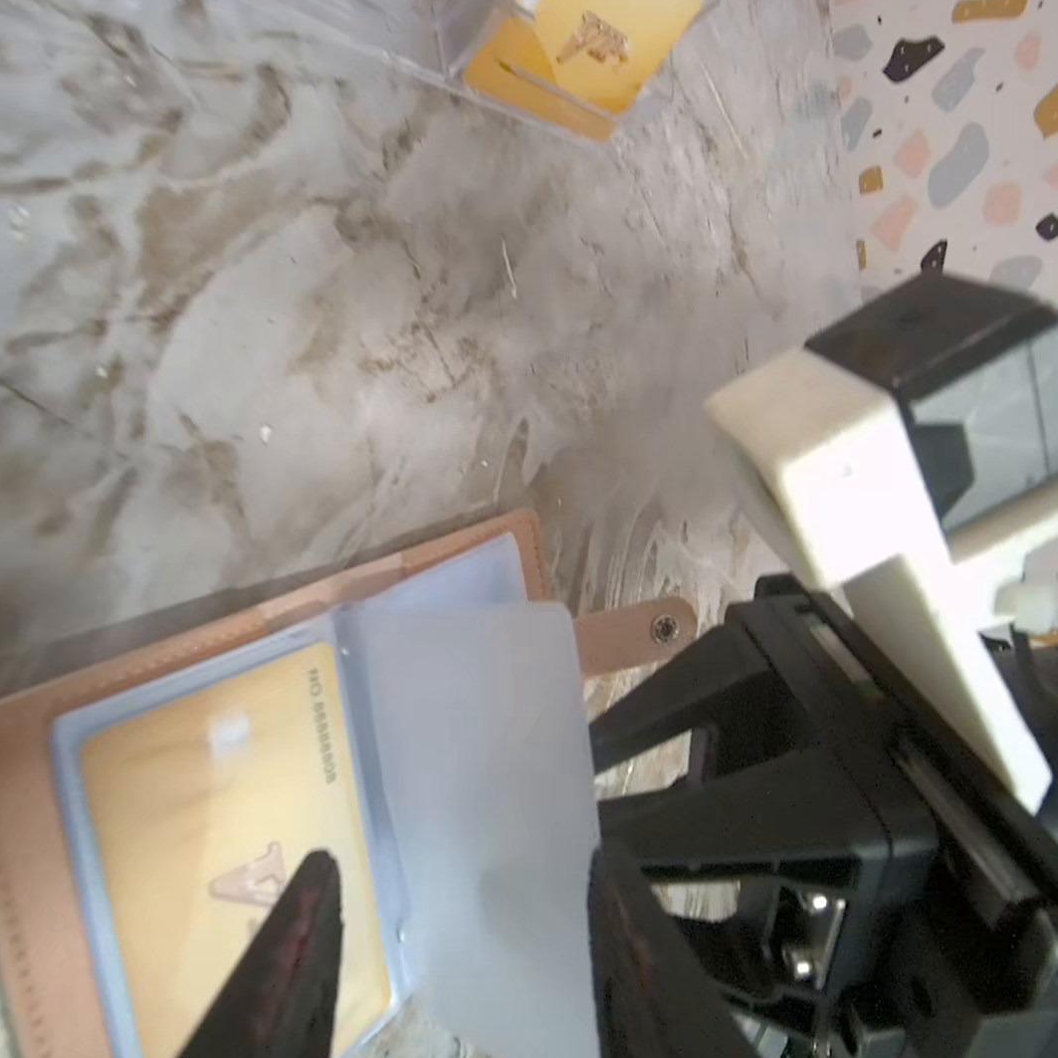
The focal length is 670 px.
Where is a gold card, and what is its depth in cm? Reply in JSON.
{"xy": [221, 780], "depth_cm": 13.7}
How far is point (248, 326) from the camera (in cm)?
15.6
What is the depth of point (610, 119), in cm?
26.1
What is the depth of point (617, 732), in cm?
16.2
